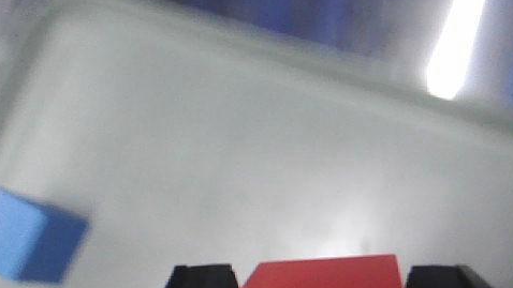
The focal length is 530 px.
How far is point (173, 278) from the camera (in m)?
0.112
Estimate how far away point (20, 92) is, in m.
0.315
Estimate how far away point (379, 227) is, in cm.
25.6
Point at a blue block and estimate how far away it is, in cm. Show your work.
Pixel: (27, 239)
Opposite edges: (12, 278), (39, 204)
Apparent size = √((39 - 12)² + (278 - 204)²) = 79 px
Real size ≈ 3.5 cm
Depth = focal length × real size / apparent size = 530 × 3.5 / 79 = 23.5 cm
